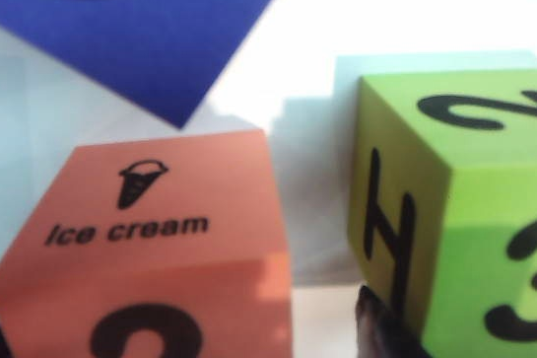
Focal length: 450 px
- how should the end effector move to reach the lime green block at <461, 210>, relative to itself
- right 4 centimeters, up 3 centimeters and back 1 centimeter
